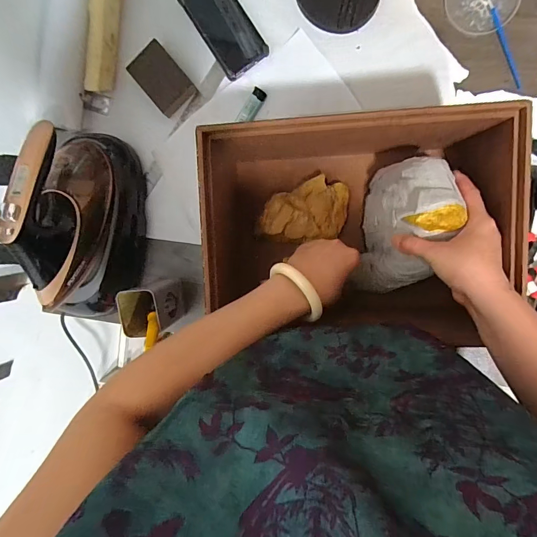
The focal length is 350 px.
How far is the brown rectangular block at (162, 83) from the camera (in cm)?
58.8
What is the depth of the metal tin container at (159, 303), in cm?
58.4
